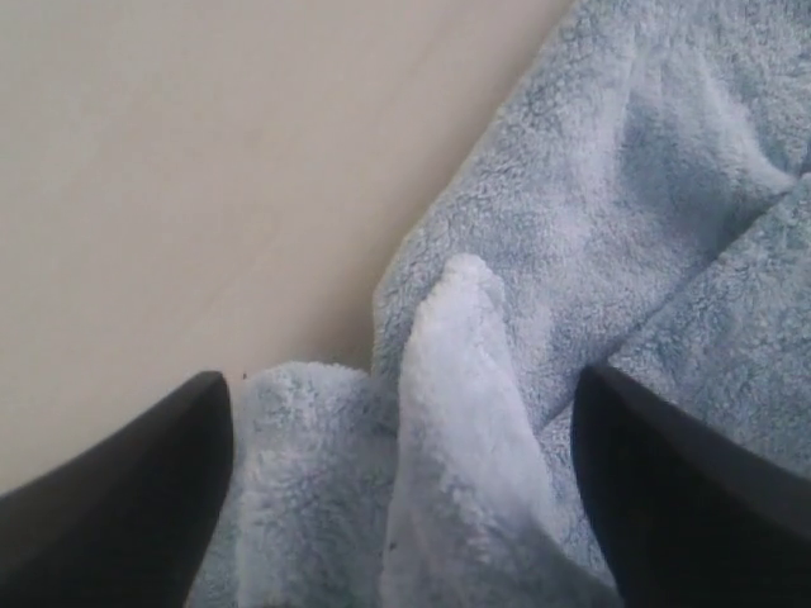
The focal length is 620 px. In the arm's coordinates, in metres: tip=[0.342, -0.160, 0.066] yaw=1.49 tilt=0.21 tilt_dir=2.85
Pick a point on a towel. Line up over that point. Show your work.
Towel: pixel (621, 224)
Going straight down, the gripper lands at: (397, 338)
Offset right in the image ≈ 0.065 m
Offset up in the image ≈ 0.037 m
Image right, in the arm's axes = (cos(yaw), sin(yaw)) = (cos(1.49), sin(1.49)) = (0.081, 0.997)
Image up, in the arm's axes = (-sin(yaw), cos(yaw)) = (-0.997, 0.081)
Move = offset right × image right + offset up × image up = 0.065 × (0.081, 0.997) + 0.037 × (-0.997, 0.081) = (-0.032, 0.068) m
Target = tip + move = (0.342, -0.160) + (-0.032, 0.068) = (0.310, -0.092) m
Length of the move = √((-0.032)² + 0.068²) = 0.075 m
Already lined up (within 0.02 m)? 0.075 ≥ 0.02, so no
